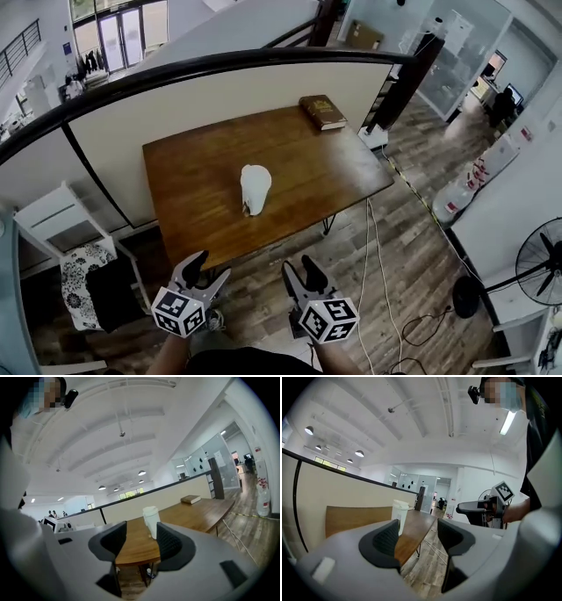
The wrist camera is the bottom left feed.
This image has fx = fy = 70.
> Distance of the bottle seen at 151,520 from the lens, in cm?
31.3 centimetres
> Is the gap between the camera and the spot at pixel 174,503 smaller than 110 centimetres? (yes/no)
yes
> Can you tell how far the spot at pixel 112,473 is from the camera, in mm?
4856 millimetres
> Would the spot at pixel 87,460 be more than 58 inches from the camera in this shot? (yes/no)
yes
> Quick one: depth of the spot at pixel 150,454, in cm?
413.9 centimetres
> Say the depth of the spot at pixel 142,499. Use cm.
82.1 centimetres
